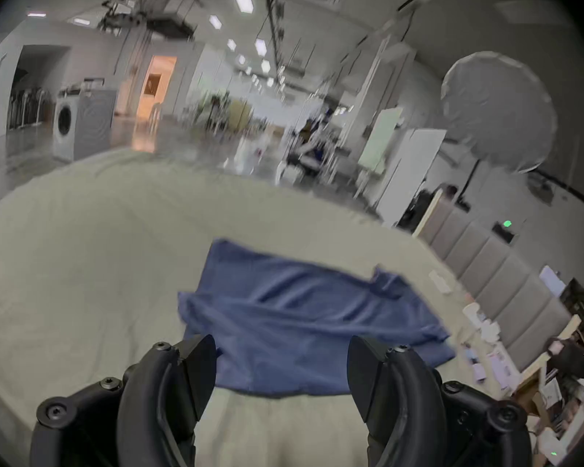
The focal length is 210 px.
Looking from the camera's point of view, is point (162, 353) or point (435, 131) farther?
point (435, 131)

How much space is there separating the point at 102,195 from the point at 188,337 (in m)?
0.420

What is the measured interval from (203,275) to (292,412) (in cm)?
23.3

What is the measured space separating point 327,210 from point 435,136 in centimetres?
296.9

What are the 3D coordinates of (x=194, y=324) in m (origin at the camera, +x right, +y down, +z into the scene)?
(-0.125, 0.116, 0.230)

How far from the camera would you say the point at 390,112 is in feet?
12.120

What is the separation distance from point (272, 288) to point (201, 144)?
2961mm

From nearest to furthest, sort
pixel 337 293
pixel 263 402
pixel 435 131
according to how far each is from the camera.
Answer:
pixel 263 402
pixel 337 293
pixel 435 131

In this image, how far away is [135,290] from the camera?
0.753 ft

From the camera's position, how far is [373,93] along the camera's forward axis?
4676 mm

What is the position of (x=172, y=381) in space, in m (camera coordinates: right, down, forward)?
(-0.048, 0.060, 0.060)

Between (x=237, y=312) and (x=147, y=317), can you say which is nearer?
(x=147, y=317)

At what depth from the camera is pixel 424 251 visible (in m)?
0.808

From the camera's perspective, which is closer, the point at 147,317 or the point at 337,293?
the point at 147,317

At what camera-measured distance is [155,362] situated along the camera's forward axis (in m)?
0.060

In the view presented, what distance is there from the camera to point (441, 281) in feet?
2.061

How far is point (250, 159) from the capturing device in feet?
8.892

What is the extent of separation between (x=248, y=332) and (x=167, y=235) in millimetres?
237

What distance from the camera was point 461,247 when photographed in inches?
36.91

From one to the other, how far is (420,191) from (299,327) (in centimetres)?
301.8

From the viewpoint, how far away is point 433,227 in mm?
1193

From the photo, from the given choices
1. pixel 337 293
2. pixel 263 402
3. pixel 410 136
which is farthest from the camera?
pixel 410 136

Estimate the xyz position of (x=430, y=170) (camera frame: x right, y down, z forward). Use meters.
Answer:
(1.974, -0.921, 2.466)
